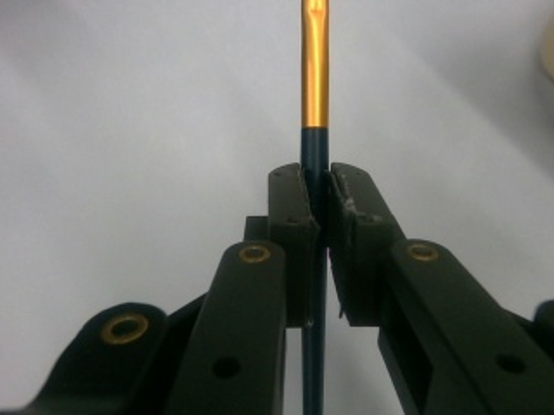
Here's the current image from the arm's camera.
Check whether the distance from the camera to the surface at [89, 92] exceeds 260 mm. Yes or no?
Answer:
no
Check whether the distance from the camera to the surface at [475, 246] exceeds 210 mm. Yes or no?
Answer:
no
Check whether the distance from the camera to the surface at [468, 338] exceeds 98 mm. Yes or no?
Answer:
no
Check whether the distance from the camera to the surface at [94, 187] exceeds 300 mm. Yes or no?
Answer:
no
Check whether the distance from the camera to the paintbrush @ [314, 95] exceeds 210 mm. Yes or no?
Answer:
no
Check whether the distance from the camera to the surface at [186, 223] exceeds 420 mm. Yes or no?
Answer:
no
